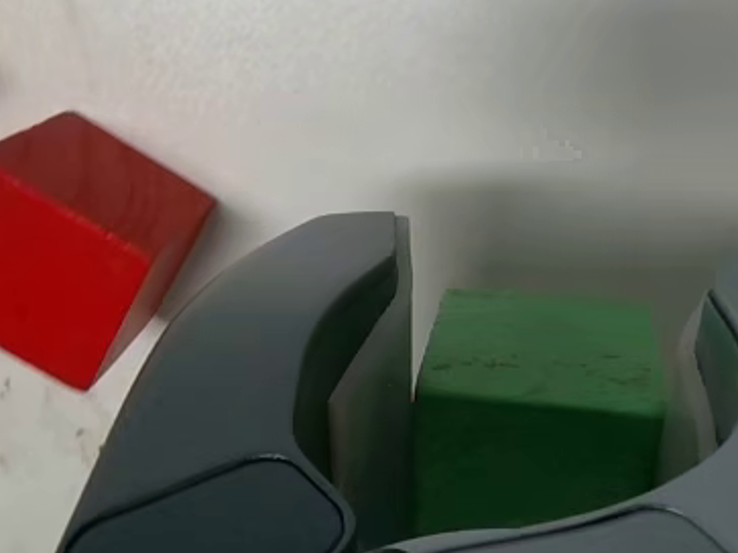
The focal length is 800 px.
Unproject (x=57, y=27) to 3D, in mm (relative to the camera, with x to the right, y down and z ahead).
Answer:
(-70, -56, 183)

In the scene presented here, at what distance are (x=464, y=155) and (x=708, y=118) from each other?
0.053 meters

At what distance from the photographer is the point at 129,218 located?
17.0 centimetres

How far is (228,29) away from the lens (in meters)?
0.177

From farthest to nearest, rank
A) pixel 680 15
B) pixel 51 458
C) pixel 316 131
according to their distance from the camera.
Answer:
pixel 51 458 > pixel 316 131 > pixel 680 15

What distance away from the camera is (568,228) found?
0.609 ft

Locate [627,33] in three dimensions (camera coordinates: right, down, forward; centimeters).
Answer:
(5.3, -5.0, 16.6)

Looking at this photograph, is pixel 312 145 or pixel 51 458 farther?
pixel 51 458

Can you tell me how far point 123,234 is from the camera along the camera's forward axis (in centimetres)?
16.5

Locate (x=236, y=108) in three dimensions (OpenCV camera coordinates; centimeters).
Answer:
(-3.0, -3.8, 18.5)

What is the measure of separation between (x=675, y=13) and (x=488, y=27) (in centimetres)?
3.8

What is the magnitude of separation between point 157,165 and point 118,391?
0.071m

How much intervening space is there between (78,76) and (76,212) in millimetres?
42

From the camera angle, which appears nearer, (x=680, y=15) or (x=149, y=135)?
(x=680, y=15)

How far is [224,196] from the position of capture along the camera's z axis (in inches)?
7.66

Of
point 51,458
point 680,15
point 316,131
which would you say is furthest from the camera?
point 51,458

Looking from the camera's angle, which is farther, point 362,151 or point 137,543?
point 362,151

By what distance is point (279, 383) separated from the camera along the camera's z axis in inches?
3.38

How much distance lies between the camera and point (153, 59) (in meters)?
0.183

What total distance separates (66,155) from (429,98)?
8.1cm

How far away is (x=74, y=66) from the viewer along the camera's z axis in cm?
18.6

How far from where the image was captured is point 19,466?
0.800ft
